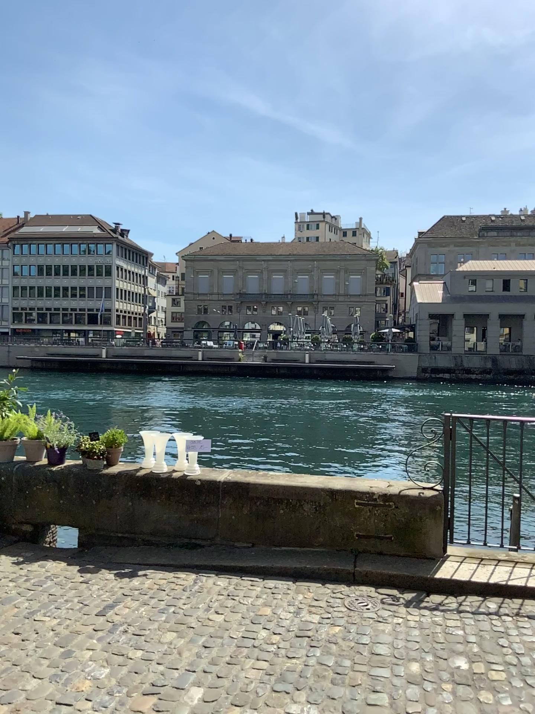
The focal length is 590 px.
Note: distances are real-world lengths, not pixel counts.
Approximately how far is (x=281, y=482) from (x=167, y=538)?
40.4 inches

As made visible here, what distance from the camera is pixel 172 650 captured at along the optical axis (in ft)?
9.96

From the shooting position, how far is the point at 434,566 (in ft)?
13.9

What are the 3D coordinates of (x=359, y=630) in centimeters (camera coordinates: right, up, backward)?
(50, -151, -326)

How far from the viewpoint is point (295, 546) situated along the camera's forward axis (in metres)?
4.51

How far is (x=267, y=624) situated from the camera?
3316mm

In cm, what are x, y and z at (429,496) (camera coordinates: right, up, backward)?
(118, -104, -438)

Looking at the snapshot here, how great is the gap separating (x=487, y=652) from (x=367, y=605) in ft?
2.53

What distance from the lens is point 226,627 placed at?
130 inches

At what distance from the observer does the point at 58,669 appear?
2797 mm

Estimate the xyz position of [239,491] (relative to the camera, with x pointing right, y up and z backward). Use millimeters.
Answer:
(-227, -1064, -4648)

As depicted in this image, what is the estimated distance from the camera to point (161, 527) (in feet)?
15.5

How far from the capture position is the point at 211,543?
465cm

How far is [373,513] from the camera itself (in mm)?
4426
